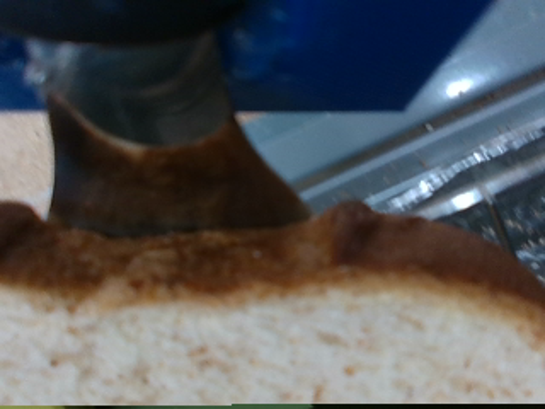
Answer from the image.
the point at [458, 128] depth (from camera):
14.0cm
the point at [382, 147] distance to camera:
14.6cm
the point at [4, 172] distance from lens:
21.7cm
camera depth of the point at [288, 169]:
14.9cm
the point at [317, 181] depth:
14.8cm
